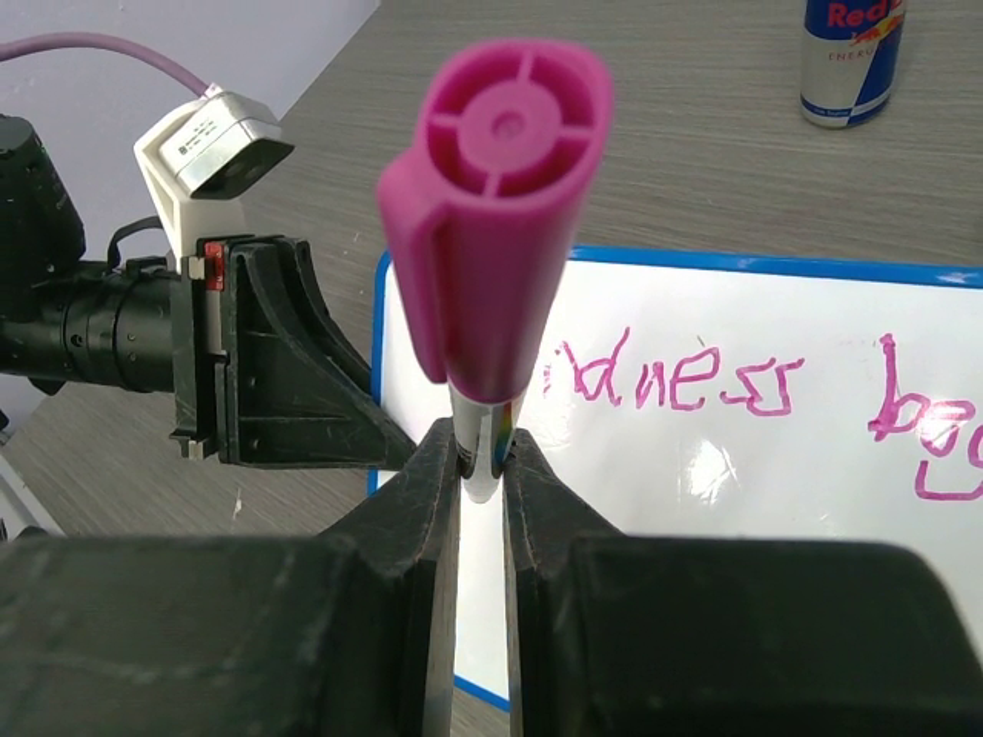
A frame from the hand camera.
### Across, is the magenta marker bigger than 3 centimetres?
Nope.

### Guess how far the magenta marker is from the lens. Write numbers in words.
Five centimetres.

